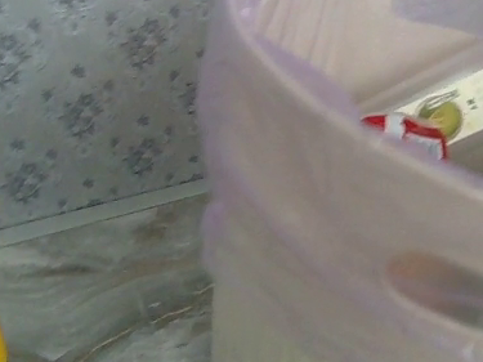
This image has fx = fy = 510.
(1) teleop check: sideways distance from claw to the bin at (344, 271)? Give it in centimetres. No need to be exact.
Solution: About 3 centimetres right.
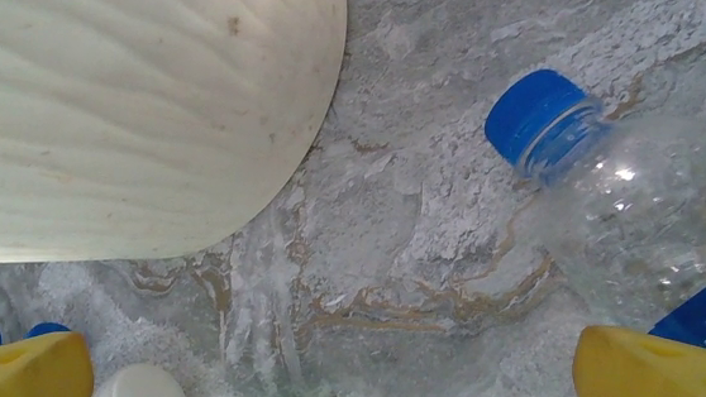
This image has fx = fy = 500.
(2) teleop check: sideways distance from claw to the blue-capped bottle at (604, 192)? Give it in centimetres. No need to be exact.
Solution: About 9 centimetres right.
